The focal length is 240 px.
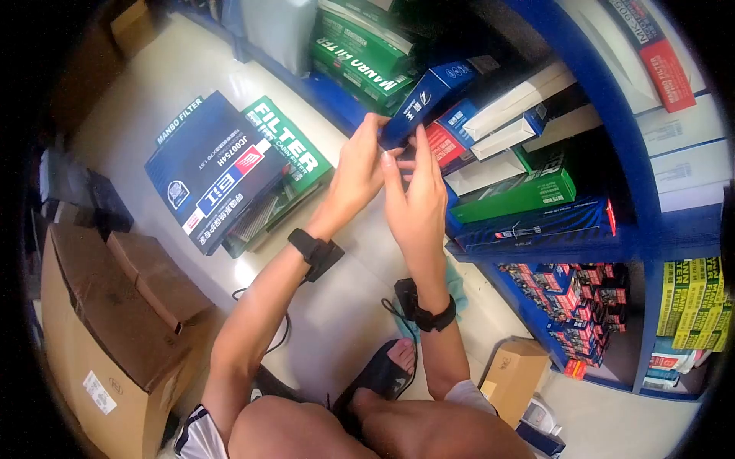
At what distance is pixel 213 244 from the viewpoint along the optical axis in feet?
1.00

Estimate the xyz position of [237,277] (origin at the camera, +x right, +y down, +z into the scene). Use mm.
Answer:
(-328, 88, 461)

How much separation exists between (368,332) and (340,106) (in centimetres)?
54.2

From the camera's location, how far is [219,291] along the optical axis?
44.7cm

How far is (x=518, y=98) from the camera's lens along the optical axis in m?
0.20

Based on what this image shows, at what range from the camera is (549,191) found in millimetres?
274

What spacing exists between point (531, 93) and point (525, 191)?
17.5cm

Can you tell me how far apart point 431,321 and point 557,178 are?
0.882 ft

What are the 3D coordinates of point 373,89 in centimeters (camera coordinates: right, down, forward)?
(-1.2, -27.4, 37.1)

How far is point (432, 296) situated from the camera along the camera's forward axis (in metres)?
0.28

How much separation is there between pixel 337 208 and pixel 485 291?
55.6 centimetres

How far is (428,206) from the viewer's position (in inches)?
10.23

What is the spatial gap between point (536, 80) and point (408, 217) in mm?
224

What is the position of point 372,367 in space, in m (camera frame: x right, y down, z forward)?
(-0.020, 0.322, 0.527)

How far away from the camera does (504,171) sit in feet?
1.27

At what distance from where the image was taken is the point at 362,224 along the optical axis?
22.06 inches

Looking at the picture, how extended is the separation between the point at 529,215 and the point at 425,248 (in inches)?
7.94

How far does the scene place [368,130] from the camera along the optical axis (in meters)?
0.28
